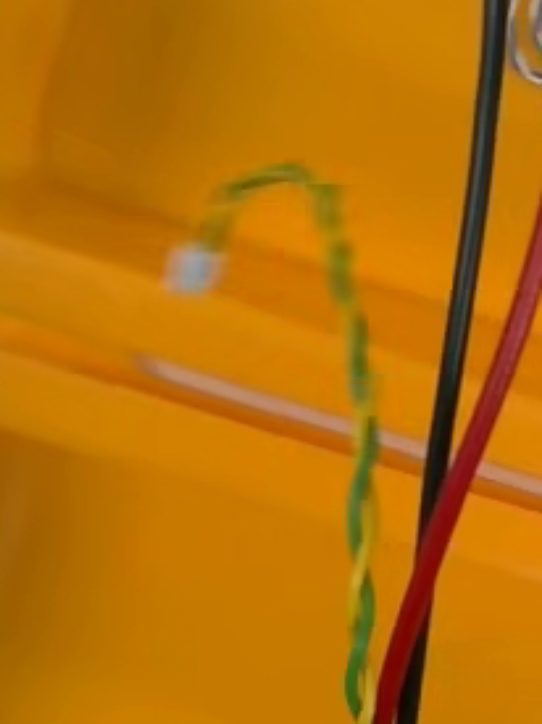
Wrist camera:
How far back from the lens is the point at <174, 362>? 20.4 cm.
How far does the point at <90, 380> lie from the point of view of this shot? 20.5 cm.
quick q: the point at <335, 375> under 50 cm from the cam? Yes.
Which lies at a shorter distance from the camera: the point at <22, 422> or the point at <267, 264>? The point at <22, 422>.
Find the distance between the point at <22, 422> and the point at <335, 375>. 6.1 cm.
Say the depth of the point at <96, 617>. 28.4 cm.
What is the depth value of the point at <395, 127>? 25.4 cm.
